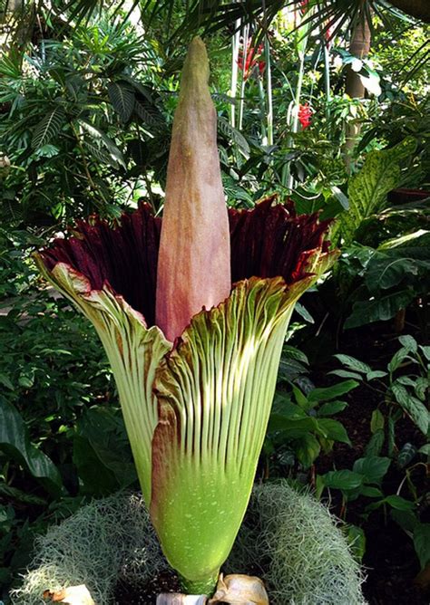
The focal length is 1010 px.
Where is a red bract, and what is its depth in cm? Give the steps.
Position in the image: (141, 244)
Endpoints: (45, 264), (323, 239)
Span in pixels = sqrt((323 - 45)**2 + (264 - 239)**2) = 279 px
Actual span ~ 73.4 cm
Depth = focal length * actual span / span in pixels = 1010 * 73.4 / 279 = 265.7 cm
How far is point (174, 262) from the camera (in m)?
2.390
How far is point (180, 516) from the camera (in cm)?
236.7
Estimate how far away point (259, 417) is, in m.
2.478
